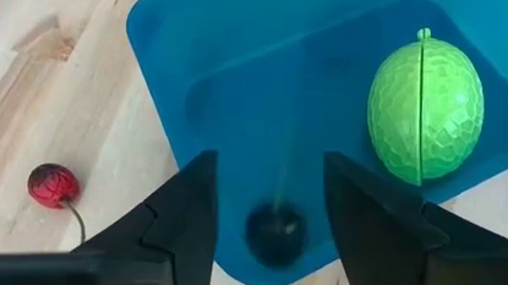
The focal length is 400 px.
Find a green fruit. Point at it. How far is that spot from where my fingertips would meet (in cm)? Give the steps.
Where the fingertips would meet: pixel (280, 167), depth ~ 10.9 cm
Green fruit: pixel (426, 116), depth ~ 16.2 cm
Forward = object depth - fingertip depth = 16.2 - 10.9 = 5.3 cm
Right of the fingertips ~ 6.5 cm
Down from the fingertips ~ -1.1 cm
Straight-line distance = sqrt(forward**2 + right**2 + down**2) = sqrt(5.3**2 + 6.5**2 + (-1.1)**2) = 8.5 cm
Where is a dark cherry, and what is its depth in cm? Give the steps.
Location: (277, 230)
Opposite edges: (246, 234), (305, 234)
Apparent size = 305 - 246 = 59 px
Physical size ~ 2.7 cm
Depth = focal length * physical size / apparent size = 400 * 2.7 / 59 = 18.3 cm
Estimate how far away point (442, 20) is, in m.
0.232
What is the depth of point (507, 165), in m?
0.177
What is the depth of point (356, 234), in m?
0.085
